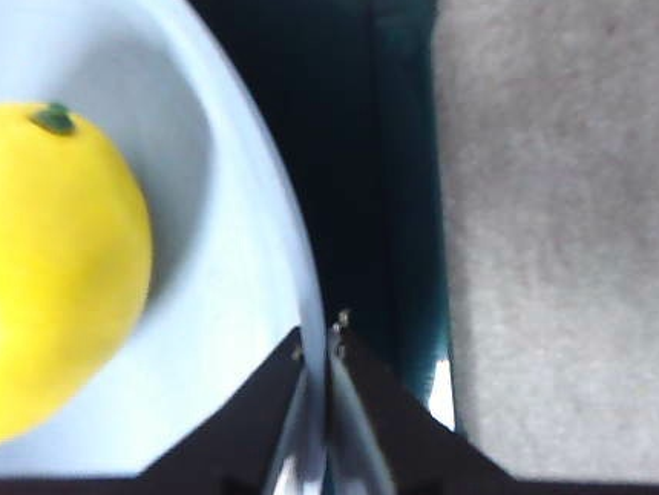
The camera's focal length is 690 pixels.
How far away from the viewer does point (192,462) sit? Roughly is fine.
8 cm
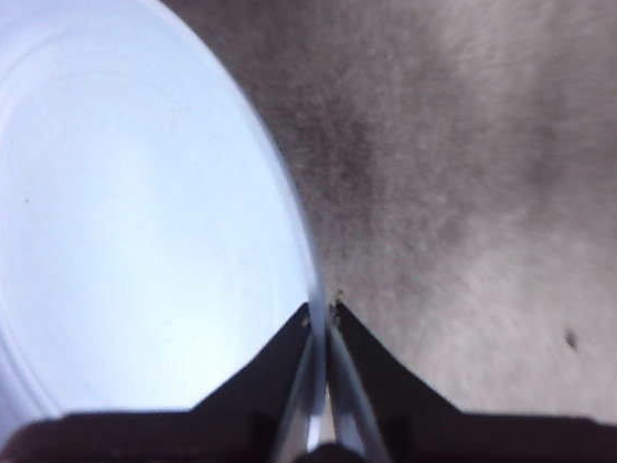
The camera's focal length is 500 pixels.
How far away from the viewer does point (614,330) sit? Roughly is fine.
15 cm
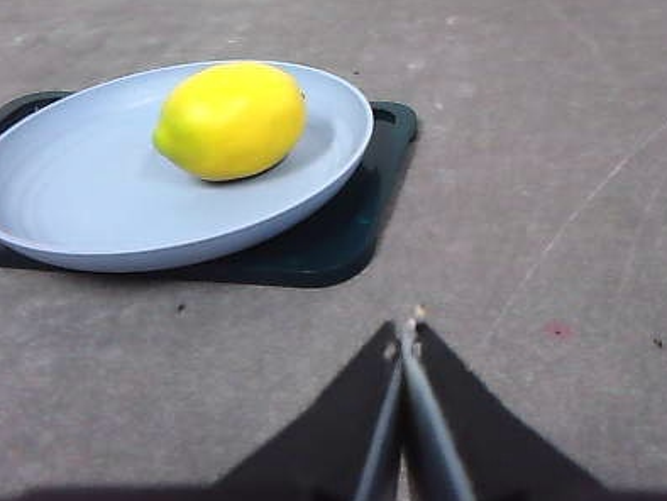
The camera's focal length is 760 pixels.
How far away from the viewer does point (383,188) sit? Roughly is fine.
38 cm
